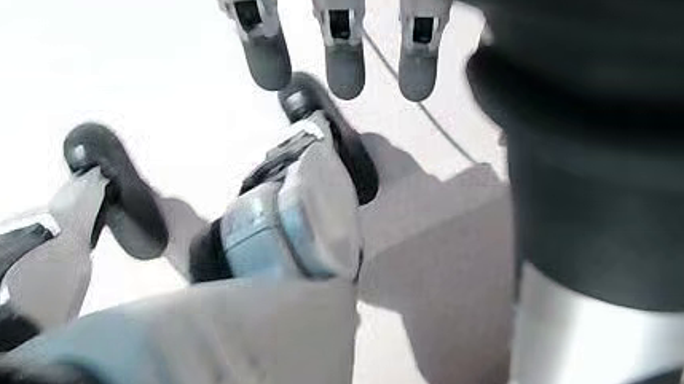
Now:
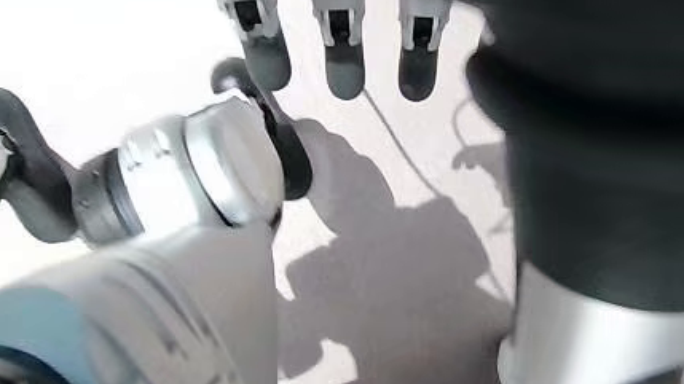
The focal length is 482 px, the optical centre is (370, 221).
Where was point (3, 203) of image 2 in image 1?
[104, 229]
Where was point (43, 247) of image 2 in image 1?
[137, 264]
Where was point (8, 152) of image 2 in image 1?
[106, 181]
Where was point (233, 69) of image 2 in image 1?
[299, 83]
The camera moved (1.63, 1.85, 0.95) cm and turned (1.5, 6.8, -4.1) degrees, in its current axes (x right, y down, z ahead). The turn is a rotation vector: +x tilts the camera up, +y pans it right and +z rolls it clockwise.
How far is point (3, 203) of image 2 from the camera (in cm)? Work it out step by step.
Same point in image 1: (104, 229)
Lens distortion: too large to triangulate
Depth by eye ≈ 63.4 cm
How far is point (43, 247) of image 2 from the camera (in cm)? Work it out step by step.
Same point in image 1: (137, 264)
Lens distortion: too large to triangulate
Depth by eye ≈ 65.2 cm
